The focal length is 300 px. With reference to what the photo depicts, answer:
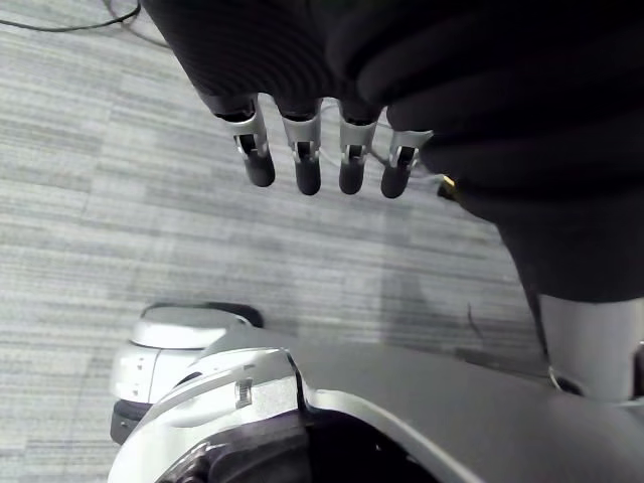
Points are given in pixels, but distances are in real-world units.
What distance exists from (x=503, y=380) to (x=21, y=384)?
607 millimetres

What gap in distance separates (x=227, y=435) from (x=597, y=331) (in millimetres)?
103

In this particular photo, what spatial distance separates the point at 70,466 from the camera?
0.420m

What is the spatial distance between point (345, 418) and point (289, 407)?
0.019m

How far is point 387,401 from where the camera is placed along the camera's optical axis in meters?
0.085

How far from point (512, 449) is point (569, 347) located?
25mm

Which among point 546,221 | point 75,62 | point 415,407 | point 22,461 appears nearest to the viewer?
point 546,221

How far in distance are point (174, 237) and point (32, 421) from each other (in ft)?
1.050

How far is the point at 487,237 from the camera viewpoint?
30.27 inches

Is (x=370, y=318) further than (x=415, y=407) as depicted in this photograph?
Yes

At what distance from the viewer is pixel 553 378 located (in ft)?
0.251

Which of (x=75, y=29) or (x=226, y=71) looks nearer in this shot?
(x=226, y=71)

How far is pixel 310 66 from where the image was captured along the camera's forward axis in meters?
0.068

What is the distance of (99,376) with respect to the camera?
449 millimetres

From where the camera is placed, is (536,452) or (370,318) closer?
(536,452)

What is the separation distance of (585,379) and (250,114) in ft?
0.385

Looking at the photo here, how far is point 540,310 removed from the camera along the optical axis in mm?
68

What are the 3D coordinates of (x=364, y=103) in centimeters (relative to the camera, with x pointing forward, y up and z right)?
(8.0, 3.9, 0.9)

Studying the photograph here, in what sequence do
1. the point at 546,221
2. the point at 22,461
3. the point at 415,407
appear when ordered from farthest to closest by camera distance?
the point at 22,461
the point at 415,407
the point at 546,221

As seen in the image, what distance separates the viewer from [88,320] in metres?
0.458

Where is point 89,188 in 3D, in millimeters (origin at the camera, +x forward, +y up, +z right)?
(490, 101, -394)

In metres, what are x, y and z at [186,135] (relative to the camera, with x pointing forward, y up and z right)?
(0.560, 0.214, -0.267)

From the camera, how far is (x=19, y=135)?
1.541 ft
